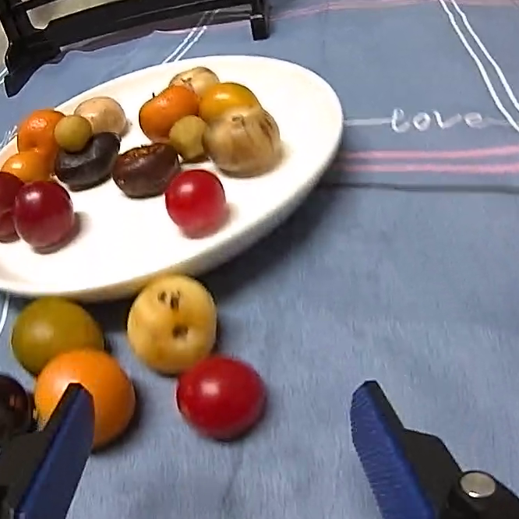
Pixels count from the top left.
If the photo were rotated 180 degrees, would the green-yellow fruit at (x=52, y=327) be to the right or left of the red tomato at (x=221, y=394)?
Answer:
right
If this photo were mirrored horizontally, which would appear on the right, the green-yellow fruit at (x=52, y=327) or the red tomato at (x=221, y=394)?
Answer:
the green-yellow fruit
